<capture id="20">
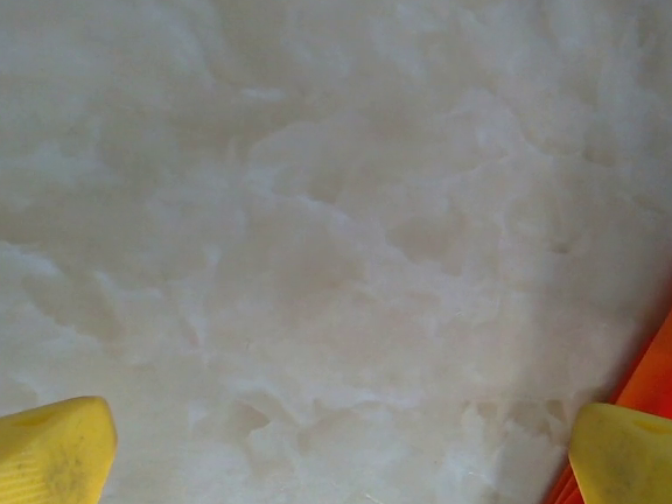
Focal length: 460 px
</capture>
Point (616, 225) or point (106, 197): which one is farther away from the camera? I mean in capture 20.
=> point (616, 225)
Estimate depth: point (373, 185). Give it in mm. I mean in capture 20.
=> 168
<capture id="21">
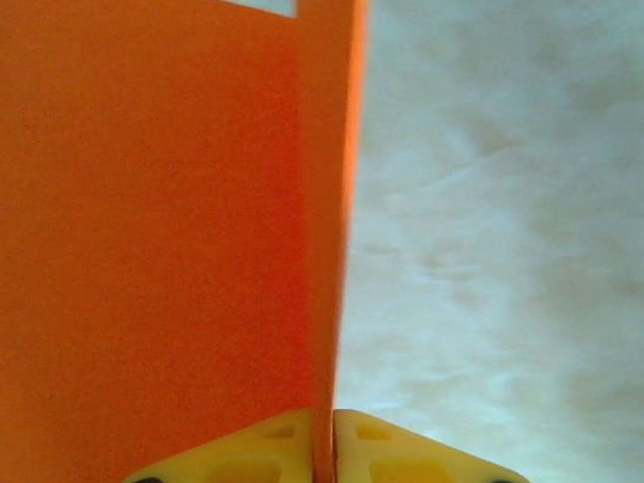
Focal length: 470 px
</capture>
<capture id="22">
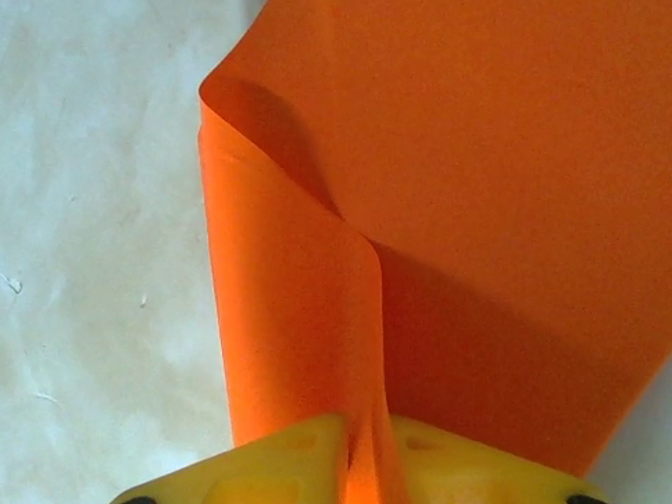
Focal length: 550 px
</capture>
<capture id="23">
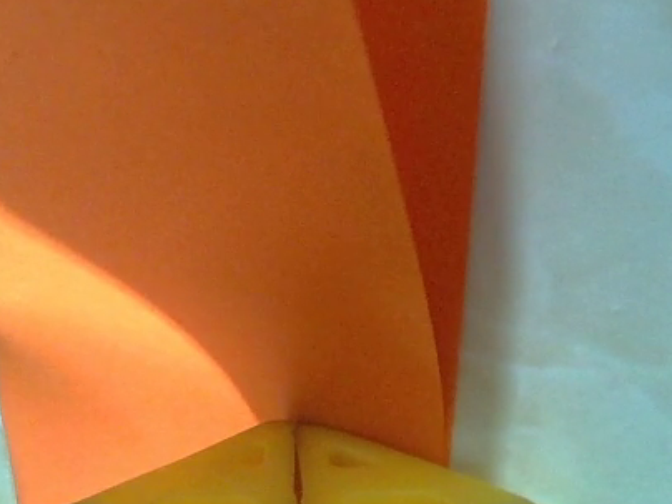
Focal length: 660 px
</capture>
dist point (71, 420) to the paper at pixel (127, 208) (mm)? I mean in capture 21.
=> 102
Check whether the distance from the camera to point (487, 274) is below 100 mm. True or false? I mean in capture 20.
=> False.
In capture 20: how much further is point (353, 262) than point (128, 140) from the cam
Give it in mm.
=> 26
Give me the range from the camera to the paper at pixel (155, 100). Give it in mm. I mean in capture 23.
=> 82
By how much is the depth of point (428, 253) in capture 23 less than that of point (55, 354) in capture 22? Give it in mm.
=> 70
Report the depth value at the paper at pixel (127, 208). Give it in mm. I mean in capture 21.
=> 228
